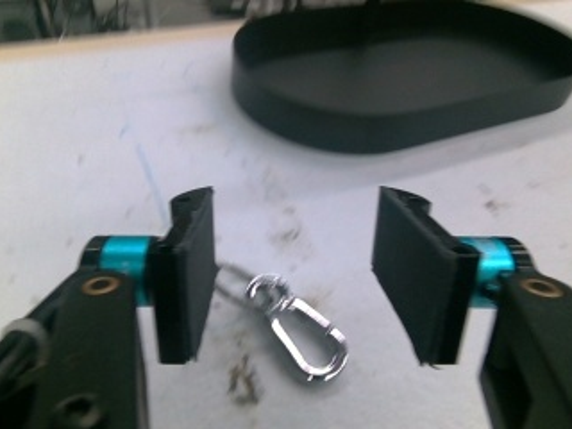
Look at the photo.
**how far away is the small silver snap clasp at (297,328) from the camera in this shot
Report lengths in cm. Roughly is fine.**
approx. 16 cm

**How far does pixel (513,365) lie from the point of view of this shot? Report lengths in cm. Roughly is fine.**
approx. 7 cm

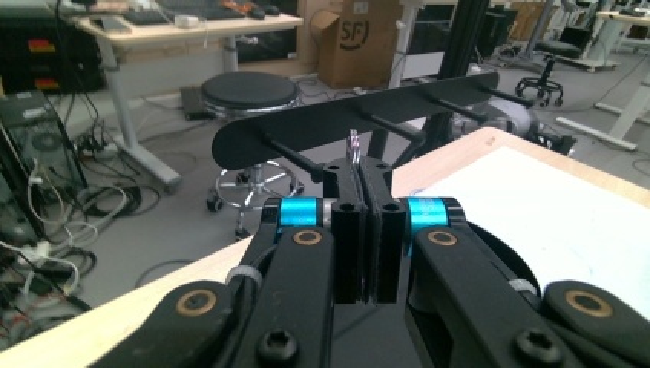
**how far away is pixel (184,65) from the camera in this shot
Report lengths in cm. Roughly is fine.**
approx. 153 cm

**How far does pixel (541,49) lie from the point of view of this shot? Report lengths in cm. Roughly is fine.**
approx. 269 cm

